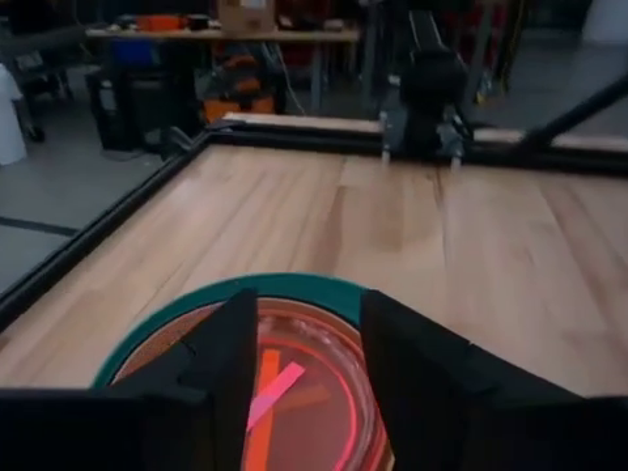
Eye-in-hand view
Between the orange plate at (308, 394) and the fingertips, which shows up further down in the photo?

the orange plate at (308, 394)

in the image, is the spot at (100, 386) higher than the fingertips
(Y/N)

N

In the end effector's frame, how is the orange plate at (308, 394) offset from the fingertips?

10 millimetres right, 141 millimetres down and 137 millimetres forward

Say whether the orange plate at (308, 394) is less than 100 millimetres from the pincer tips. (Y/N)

N

